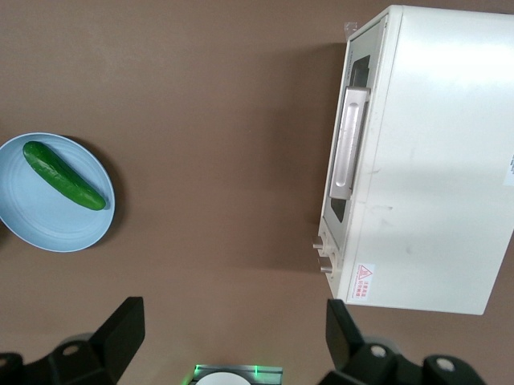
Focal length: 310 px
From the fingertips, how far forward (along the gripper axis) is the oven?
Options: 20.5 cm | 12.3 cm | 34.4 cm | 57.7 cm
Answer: 20.5 cm
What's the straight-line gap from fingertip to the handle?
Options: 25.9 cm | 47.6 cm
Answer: 25.9 cm
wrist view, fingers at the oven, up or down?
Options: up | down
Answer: up
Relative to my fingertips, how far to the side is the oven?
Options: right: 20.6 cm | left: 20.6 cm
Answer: right: 20.6 cm
